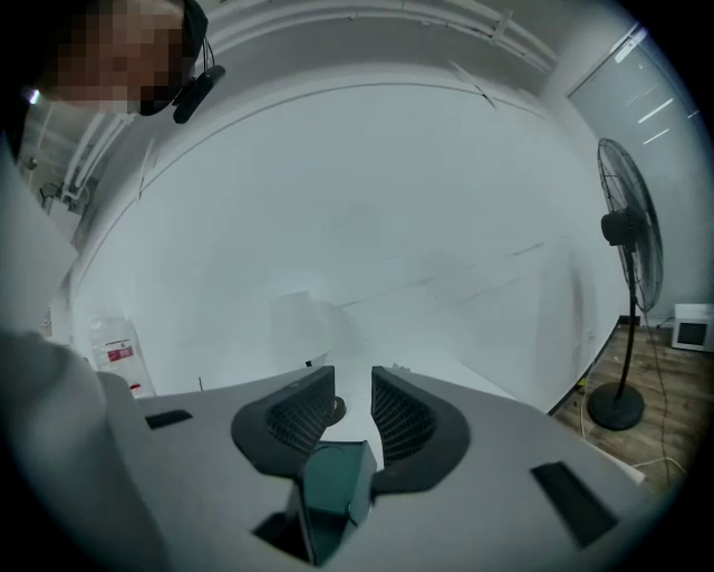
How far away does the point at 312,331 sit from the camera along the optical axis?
0.424 metres

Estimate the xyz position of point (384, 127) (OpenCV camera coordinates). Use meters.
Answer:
(0.133, -0.708, 0.596)

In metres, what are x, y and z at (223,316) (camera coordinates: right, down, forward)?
(-0.504, 0.125, 0.547)

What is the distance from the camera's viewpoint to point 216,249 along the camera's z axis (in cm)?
57.1

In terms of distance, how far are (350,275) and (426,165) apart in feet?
1.800

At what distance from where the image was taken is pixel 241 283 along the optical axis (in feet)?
1.826

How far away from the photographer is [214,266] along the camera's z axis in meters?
0.566

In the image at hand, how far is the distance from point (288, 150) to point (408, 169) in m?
0.524

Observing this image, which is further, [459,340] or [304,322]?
[459,340]

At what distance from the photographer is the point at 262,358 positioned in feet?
1.727

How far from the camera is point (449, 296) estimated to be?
53.4 centimetres

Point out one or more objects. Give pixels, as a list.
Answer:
- standing fan (624, 229)

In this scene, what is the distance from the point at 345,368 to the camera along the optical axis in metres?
0.522

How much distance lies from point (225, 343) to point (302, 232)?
1.693ft

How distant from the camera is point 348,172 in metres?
0.580

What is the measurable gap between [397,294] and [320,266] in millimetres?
271
